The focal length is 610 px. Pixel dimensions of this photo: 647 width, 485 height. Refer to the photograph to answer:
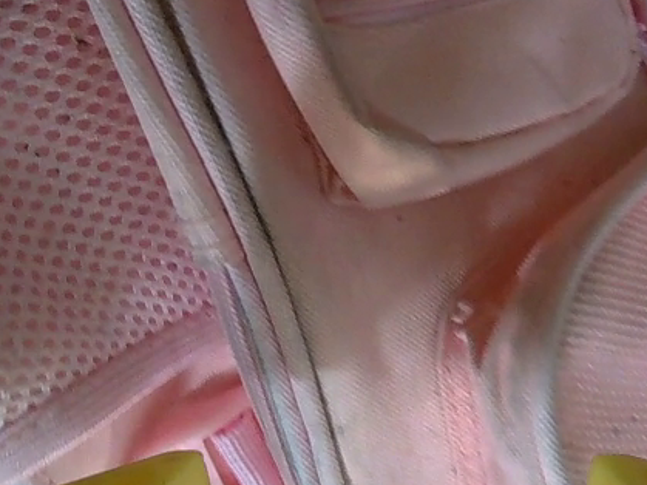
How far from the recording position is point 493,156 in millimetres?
129

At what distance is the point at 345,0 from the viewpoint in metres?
0.118

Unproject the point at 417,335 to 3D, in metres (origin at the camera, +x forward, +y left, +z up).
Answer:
(0.130, -0.020, -0.020)

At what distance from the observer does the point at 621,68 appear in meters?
0.155

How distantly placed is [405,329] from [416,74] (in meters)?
0.053

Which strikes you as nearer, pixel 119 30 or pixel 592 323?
pixel 119 30

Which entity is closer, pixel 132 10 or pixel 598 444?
pixel 132 10

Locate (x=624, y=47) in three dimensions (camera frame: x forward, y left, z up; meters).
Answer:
(0.155, -0.080, 0.052)

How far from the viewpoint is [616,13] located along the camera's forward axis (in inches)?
6.11

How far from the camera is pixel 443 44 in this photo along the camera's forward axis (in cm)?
12.9

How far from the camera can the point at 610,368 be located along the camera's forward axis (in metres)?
0.119

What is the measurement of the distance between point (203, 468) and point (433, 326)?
2.37 inches

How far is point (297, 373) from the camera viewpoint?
4.46 inches

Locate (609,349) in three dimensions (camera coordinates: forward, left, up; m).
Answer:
(0.119, -0.058, -0.022)

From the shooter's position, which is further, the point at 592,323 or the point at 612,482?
the point at 592,323

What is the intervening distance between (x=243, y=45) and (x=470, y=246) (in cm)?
6.7

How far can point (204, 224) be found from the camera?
0.105 m

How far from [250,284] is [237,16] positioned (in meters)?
0.045

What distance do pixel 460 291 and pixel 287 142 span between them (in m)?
0.052

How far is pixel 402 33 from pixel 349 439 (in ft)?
0.272

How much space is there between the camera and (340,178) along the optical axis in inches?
4.64
